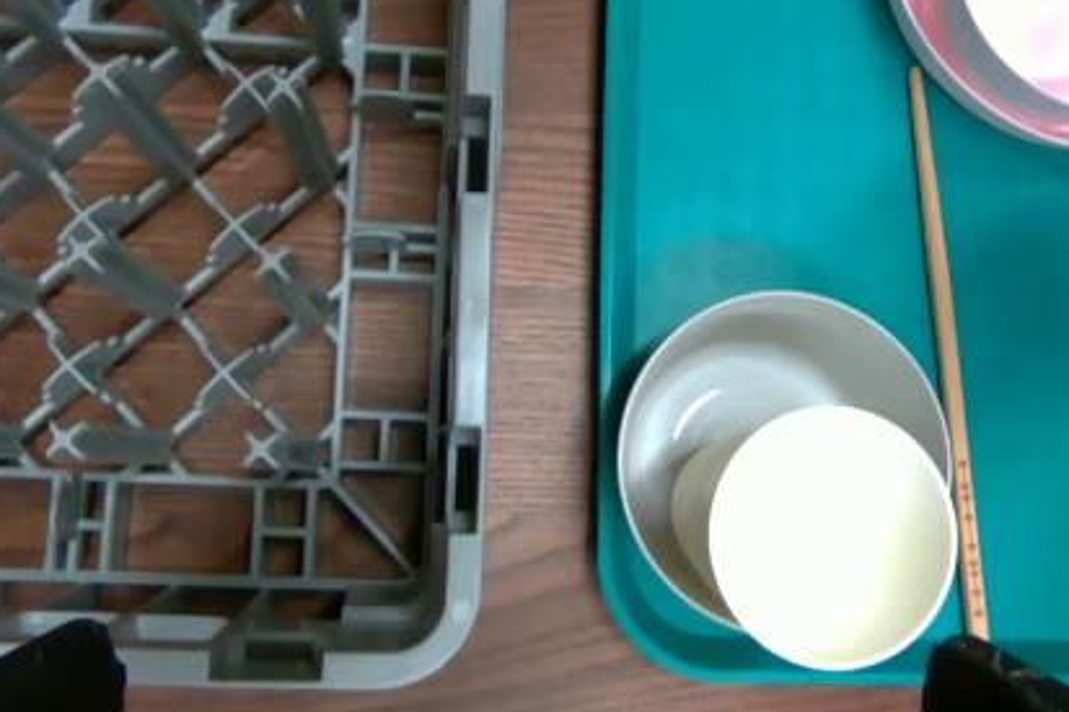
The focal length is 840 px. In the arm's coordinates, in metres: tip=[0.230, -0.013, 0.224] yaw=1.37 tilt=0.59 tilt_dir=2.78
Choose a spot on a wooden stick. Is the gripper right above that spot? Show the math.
Wooden stick: at (974, 596)
Going straight down, the gripper lands at: (467, 557)
Offset right in the picture: about 0.207 m
Offset up in the picture: about -0.024 m
Picture right, in the arm's axes = (cos(yaw), sin(yaw)) = (cos(1.37), sin(1.37)) = (0.199, 0.980)
Picture up, in the arm's axes = (-sin(yaw), cos(yaw)) = (-0.980, 0.199)
Move = offset right * picture right + offset up * picture up = 0.207 * (0.199, 0.980) + (-0.024) * (-0.980, 0.199) = (0.065, 0.198) m
New position = tip + move = (0.230, -0.013) + (0.065, 0.198) = (0.295, 0.185) m
Distance to move = sqrt(0.065^2 + 0.198^2) = 0.208 m
Lined up (within 0.02 m)? 0.208 >= 0.02, so no
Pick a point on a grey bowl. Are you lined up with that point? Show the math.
Grey bowl: at (777, 353)
Going straight down, the gripper lands at: (467, 557)
Offset right in the picture: about 0.121 m
Offset up in the picture: about 0.069 m
Picture right, in the arm's axes = (cos(yaw), sin(yaw)) = (cos(1.37), sin(1.37)) = (0.199, 0.980)
Picture up, in the arm's axes = (-sin(yaw), cos(yaw)) = (-0.980, 0.199)
Move = offset right * picture right + offset up * picture up = 0.121 * (0.199, 0.980) + 0.069 * (-0.980, 0.199) = (-0.044, 0.132) m
New position = tip + move = (0.230, -0.013) + (-0.044, 0.132) = (0.186, 0.119) m
Distance to move = sqrt((-0.044)^2 + 0.132^2) = 0.139 m
Lined up (within 0.02 m)? 0.139 >= 0.02, so no
